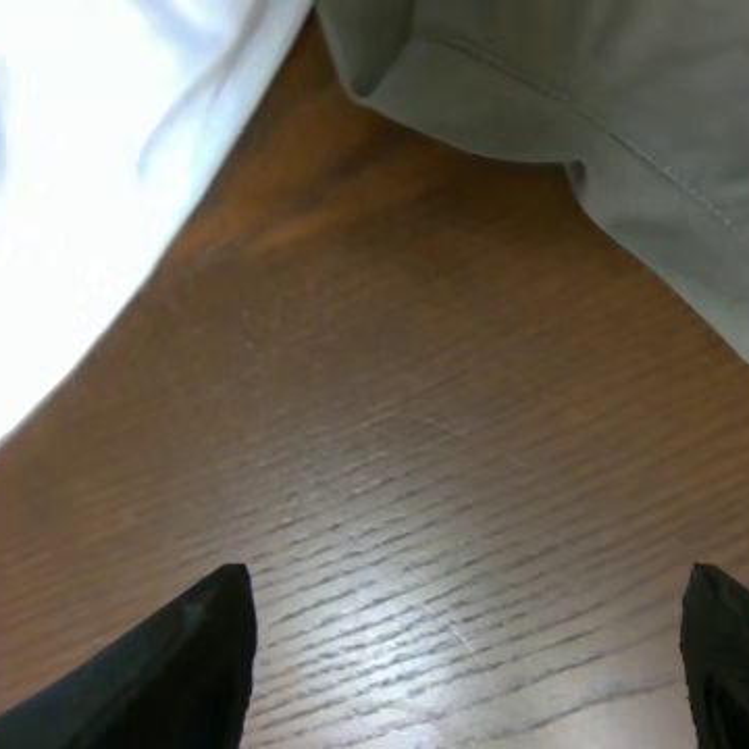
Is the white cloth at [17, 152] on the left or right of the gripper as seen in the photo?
Left

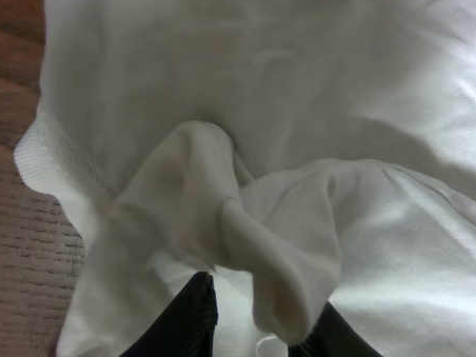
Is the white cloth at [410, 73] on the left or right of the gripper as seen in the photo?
Right

